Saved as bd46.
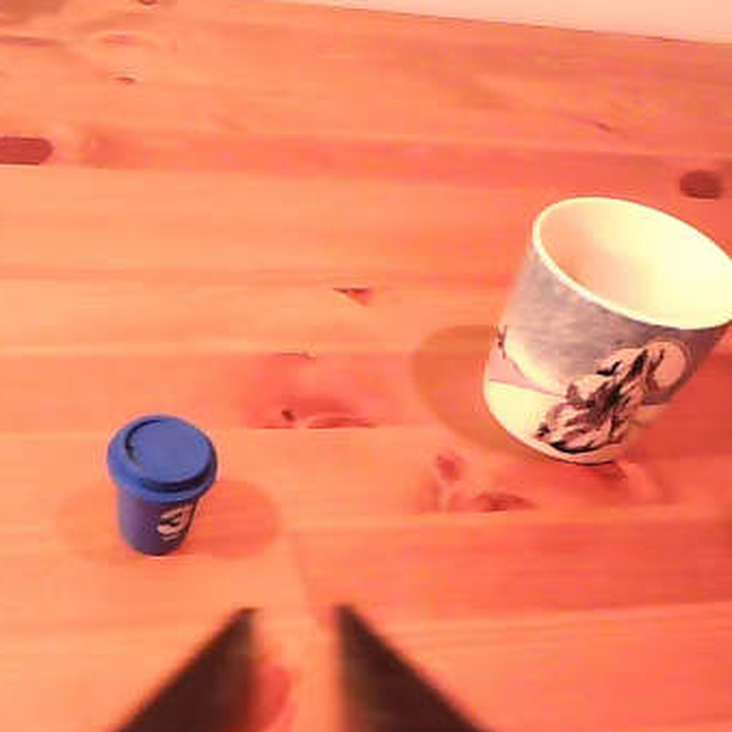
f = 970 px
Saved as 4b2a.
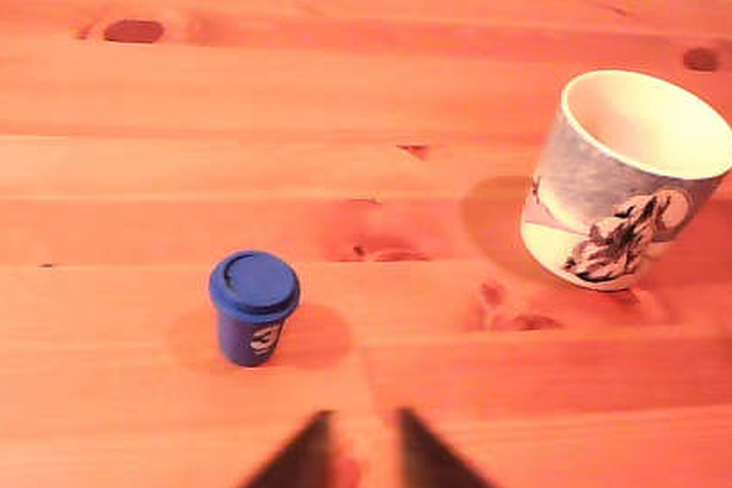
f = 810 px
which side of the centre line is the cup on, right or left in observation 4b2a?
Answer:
right
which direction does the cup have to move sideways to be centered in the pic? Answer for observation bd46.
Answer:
left
